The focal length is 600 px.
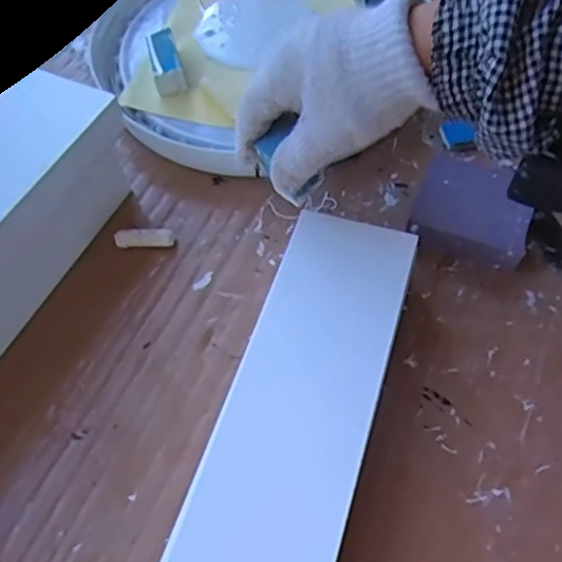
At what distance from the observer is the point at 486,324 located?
1.350 feet

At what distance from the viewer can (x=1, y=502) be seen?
0.368 m

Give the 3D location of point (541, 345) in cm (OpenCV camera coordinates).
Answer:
(17.5, 4.4, 40.3)

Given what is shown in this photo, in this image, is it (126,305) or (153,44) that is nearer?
(126,305)

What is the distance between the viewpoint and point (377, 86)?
12.73 inches

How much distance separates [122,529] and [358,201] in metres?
0.288

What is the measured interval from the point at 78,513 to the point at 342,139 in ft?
0.893

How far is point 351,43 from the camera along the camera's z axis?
0.325 metres

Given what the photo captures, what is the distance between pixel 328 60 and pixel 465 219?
0.165m

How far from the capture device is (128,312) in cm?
43.4

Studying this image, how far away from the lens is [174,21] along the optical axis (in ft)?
1.911

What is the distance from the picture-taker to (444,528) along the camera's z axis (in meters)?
0.345

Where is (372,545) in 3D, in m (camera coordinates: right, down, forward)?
(0.053, 0.152, 0.345)

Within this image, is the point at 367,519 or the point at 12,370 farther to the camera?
the point at 12,370

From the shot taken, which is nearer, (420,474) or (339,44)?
(339,44)

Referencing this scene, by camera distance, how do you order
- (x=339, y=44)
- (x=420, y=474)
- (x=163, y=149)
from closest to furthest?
(x=339, y=44) → (x=420, y=474) → (x=163, y=149)

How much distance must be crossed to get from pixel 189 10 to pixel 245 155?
27.6cm

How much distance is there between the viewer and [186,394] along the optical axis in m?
0.399

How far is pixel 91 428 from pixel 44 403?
0.134 ft

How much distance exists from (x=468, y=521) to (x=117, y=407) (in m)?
0.228

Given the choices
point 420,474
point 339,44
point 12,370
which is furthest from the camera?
point 12,370

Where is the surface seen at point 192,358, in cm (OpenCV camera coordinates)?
(-6.1, 5.3, 41.2)

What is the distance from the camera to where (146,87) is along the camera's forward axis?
1.725 ft
